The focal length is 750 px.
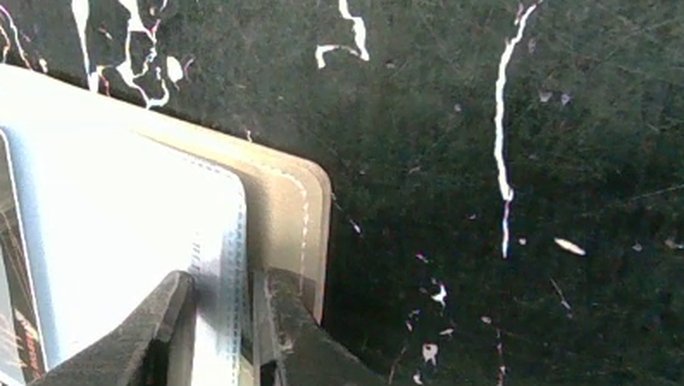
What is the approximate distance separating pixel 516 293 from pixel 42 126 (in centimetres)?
11.1

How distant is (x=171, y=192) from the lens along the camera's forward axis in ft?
0.497

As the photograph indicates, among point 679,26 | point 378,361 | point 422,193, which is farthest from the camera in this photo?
point 378,361

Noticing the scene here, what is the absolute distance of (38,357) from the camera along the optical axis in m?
0.209

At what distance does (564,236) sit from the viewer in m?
0.118

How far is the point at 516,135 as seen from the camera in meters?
0.115

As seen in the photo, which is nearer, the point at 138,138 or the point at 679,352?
the point at 679,352

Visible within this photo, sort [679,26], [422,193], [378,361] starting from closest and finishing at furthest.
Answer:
[679,26]
[422,193]
[378,361]

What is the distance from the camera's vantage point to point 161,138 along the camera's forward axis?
152mm

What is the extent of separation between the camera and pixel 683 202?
107mm

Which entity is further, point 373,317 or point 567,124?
point 373,317

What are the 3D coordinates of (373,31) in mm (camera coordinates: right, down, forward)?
(5, -25, 120)

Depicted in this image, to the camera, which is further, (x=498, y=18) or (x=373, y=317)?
(x=373, y=317)

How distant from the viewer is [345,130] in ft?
0.426

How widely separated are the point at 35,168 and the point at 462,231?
106 millimetres

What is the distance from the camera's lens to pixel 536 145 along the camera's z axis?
11.4cm

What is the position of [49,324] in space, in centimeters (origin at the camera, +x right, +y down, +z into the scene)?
(-8.0, 3.6, 19.7)

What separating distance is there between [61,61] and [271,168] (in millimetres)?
59

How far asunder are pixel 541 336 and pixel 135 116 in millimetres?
90

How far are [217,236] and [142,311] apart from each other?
33mm

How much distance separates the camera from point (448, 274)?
13.1cm

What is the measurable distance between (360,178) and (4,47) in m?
0.097

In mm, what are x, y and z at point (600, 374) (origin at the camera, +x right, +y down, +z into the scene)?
(40, 29, 122)
